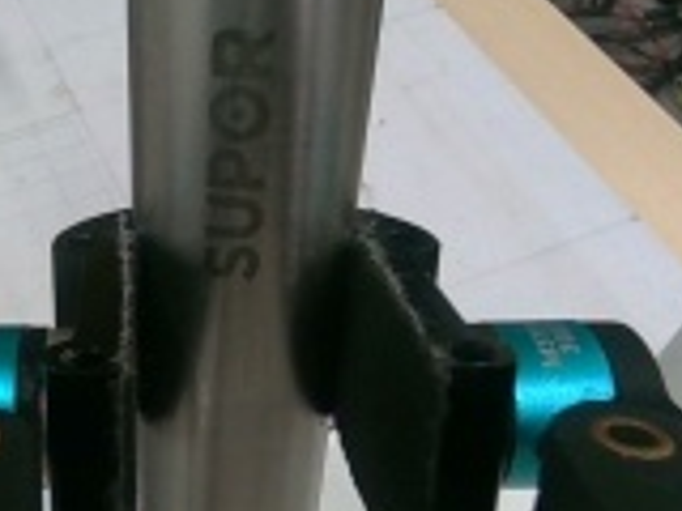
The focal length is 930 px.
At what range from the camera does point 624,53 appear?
1731 millimetres

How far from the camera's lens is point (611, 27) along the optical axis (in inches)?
69.46

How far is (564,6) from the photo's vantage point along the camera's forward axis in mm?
1782

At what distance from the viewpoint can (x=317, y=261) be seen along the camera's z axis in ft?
0.289

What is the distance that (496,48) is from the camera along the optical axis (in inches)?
25.06

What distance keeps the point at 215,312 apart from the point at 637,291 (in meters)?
0.465

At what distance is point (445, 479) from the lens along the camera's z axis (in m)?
0.075

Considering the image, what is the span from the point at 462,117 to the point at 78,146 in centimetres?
23.2

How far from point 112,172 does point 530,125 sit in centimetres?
25.2

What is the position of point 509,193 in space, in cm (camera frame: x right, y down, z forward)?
(9.1, -3.5, 55.4)

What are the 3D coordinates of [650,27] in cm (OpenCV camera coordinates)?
(52.5, -40.0, 177.2)

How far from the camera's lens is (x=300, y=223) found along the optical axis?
86mm

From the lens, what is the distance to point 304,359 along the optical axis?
0.299 ft

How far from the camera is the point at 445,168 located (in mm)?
559

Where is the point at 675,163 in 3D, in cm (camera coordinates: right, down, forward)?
(18.8, -5.3, 58.9)

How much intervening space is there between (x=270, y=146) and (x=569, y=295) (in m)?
0.447

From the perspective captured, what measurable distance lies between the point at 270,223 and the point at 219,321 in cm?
1.1
